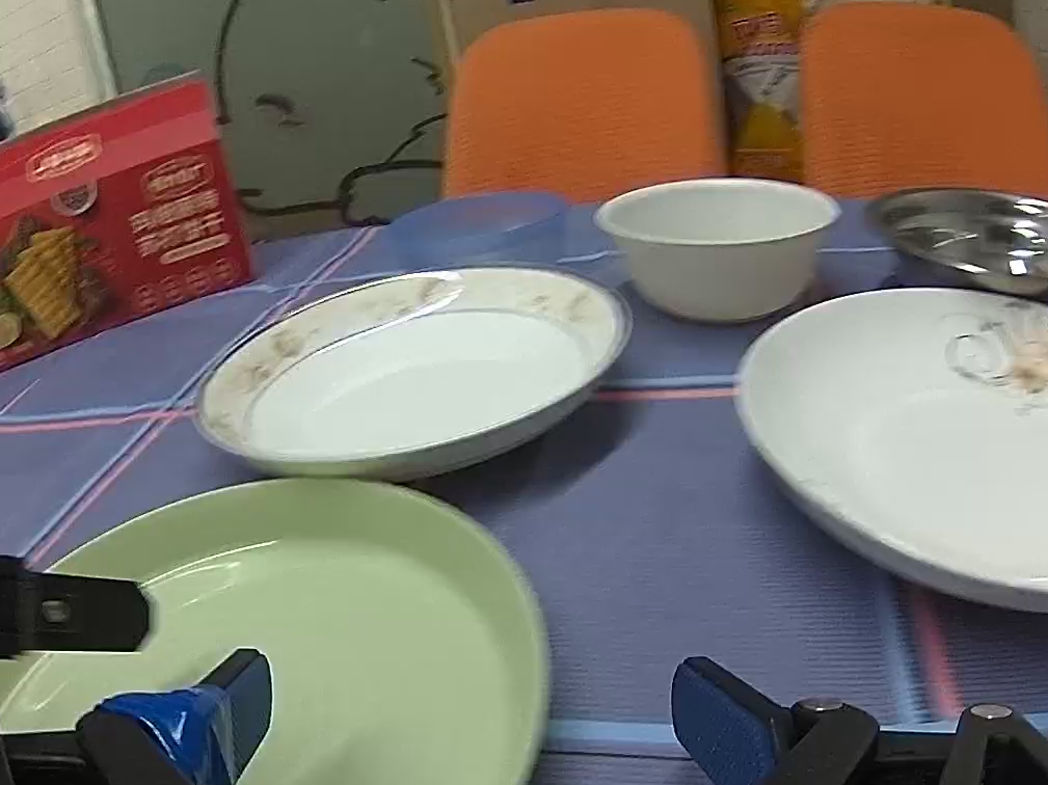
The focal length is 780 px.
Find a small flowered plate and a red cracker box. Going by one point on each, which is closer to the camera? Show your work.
Small flowered plate: at (432, 371), depth ≈ 34.1 cm
Red cracker box: at (92, 221), depth ≈ 47.4 cm
Compare the depths: 34.1 < 47.4
Closer to the camera: small flowered plate
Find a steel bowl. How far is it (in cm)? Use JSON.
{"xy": [992, 240], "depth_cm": 32.2}
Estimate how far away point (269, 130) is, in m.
1.539
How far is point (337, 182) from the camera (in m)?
1.575
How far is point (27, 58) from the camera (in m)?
1.552
